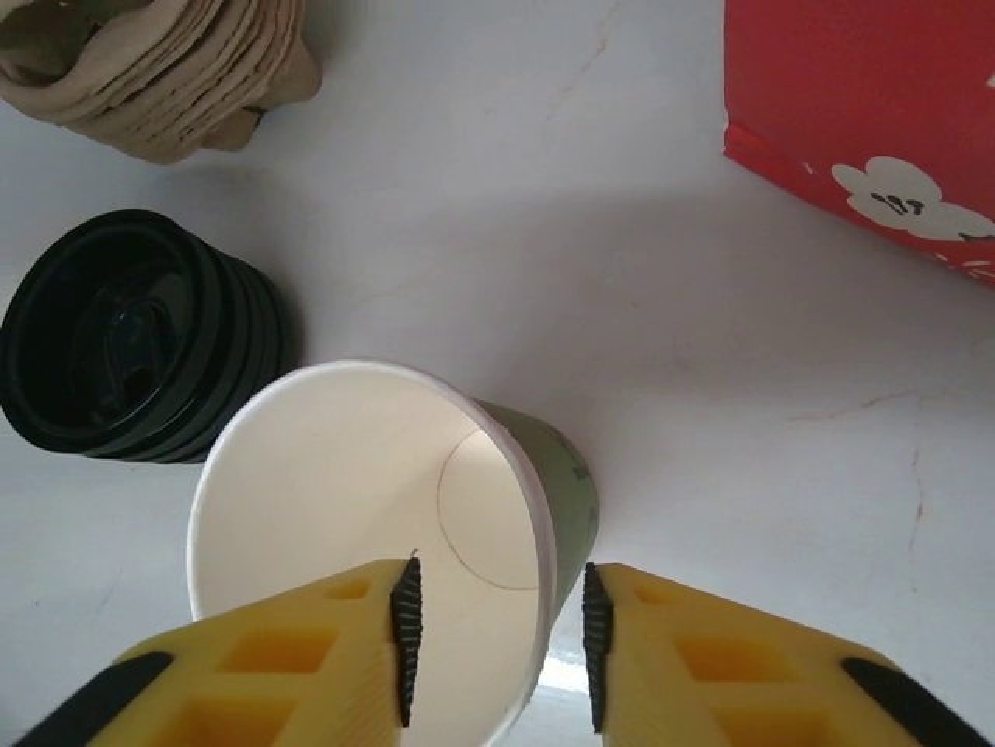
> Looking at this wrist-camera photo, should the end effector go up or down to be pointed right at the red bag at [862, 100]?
up
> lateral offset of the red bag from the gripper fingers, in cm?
6.9 centimetres right
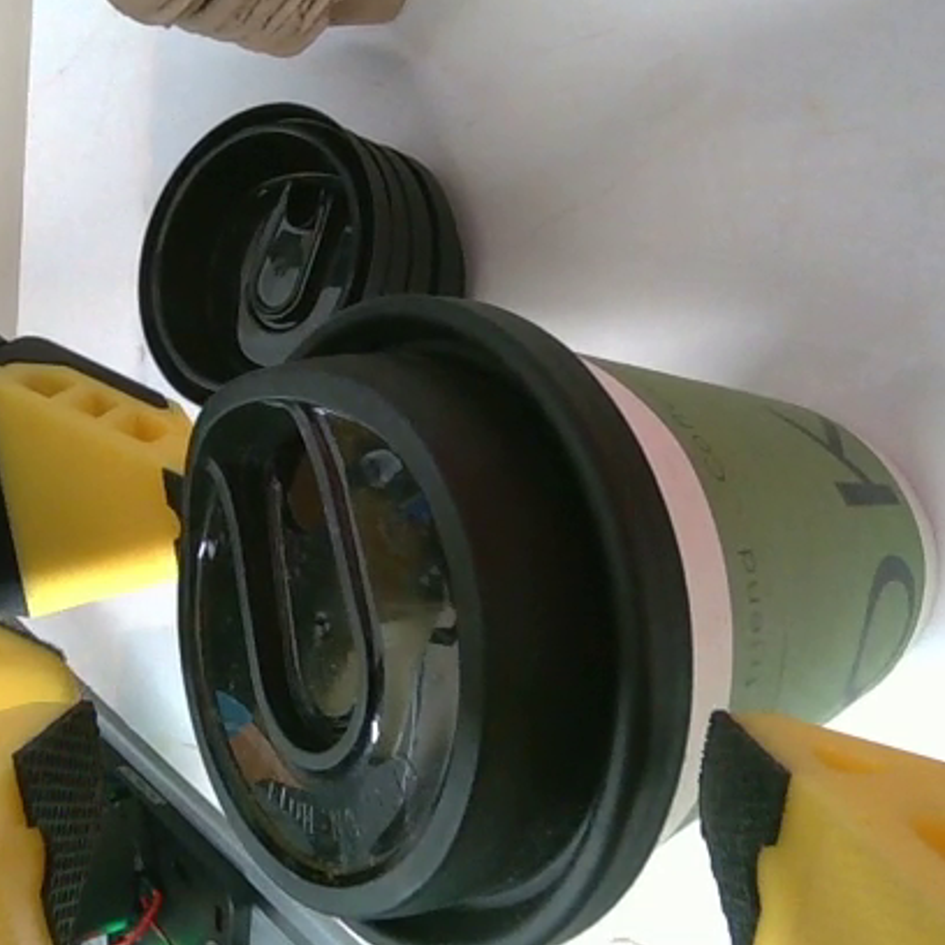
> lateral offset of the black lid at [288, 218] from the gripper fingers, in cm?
3.3 centimetres left
